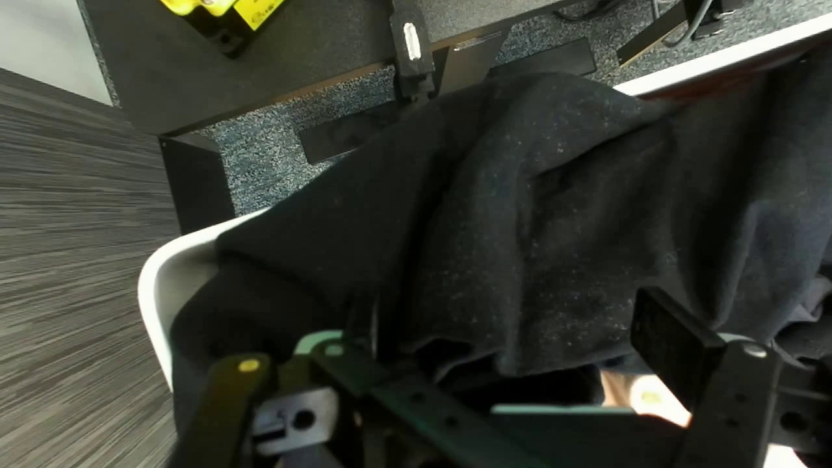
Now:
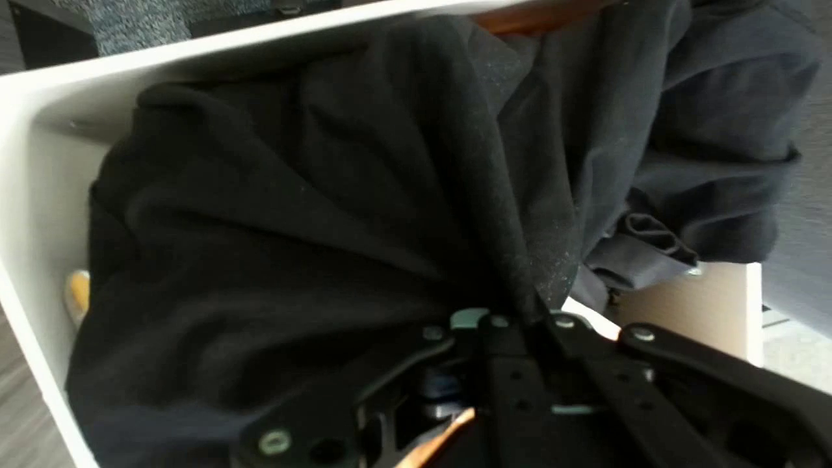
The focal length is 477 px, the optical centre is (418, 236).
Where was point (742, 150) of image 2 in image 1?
out of view
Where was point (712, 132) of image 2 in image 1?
out of view
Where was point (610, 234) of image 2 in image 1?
[815, 316]
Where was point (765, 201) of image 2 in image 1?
out of view
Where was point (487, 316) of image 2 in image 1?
on the gripper
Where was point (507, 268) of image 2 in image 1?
moved
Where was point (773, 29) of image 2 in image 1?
out of view
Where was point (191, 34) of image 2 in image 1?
[299, 139]
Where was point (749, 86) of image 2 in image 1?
out of view
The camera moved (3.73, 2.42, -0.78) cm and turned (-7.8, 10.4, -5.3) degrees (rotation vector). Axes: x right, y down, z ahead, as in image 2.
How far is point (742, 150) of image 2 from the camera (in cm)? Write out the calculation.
Same point in image 1: out of view, so can't triangulate
Depth by eye ≈ 25.1 cm
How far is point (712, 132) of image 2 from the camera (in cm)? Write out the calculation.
Same point in image 1: out of view, so can't triangulate
Depth by eye ≈ 25.2 cm
